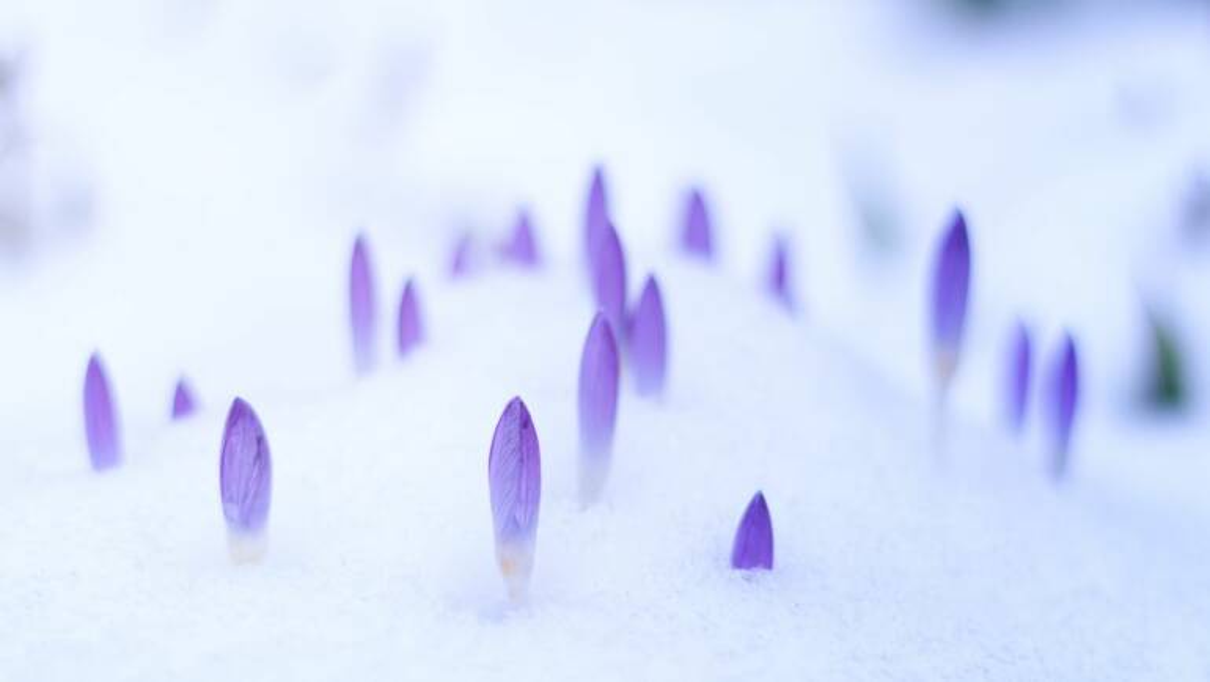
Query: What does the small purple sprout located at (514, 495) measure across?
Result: 12 millimetres
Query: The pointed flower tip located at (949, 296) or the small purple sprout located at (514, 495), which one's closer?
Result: the small purple sprout
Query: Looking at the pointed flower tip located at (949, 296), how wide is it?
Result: 10 millimetres
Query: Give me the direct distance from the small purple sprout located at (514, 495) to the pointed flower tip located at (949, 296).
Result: 164 millimetres
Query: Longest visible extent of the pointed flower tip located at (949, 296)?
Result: 49 millimetres
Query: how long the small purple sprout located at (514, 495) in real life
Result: 47 millimetres
